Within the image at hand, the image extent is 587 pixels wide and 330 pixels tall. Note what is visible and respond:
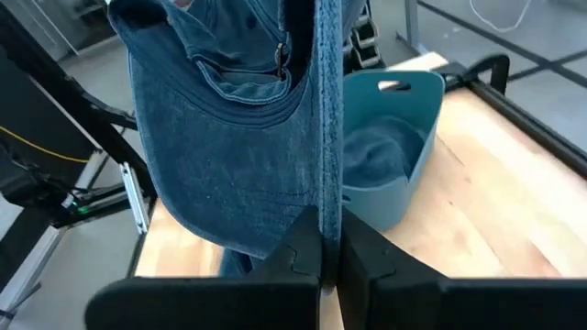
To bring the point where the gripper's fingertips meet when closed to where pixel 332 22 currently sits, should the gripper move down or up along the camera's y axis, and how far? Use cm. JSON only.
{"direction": "up", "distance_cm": 5.6}

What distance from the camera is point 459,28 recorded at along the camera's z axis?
8.061 feet

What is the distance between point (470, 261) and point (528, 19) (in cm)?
272.7

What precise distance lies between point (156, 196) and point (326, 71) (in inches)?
27.77

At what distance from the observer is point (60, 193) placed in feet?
2.266

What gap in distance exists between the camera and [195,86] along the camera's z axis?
6.69 inches

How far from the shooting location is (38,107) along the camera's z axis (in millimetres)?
2462

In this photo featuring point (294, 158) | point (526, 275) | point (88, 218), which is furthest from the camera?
point (88, 218)

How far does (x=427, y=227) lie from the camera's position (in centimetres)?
42.3

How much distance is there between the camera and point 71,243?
2.070 metres

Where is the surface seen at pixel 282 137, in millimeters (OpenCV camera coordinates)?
(-6, -14, 147)

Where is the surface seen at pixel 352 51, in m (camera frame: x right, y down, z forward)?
(0.423, -0.843, 2.165)

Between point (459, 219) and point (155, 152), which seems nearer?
point (155, 152)

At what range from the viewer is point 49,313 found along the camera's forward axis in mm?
1671

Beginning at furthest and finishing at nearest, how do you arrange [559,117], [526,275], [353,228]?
1. [559,117]
2. [526,275]
3. [353,228]

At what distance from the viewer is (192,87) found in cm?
17.0

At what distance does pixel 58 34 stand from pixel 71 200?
6310 millimetres

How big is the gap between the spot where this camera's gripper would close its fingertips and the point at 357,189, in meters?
0.274

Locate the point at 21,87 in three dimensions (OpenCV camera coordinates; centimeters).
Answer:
(-221.3, -64.2, 237.6)

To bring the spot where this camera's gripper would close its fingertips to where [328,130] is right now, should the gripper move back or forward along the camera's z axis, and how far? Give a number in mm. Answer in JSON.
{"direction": "back", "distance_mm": 28}

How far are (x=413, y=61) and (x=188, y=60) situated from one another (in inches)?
28.50

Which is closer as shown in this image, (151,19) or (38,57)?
(151,19)

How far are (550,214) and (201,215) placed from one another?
0.439 m

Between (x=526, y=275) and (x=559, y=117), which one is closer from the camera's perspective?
(x=526, y=275)

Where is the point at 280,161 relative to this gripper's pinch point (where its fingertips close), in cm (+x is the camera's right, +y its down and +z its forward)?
(-1.8, -2.1, 4.0)

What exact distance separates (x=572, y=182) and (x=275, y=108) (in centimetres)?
46.6

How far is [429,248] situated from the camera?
40.0 cm
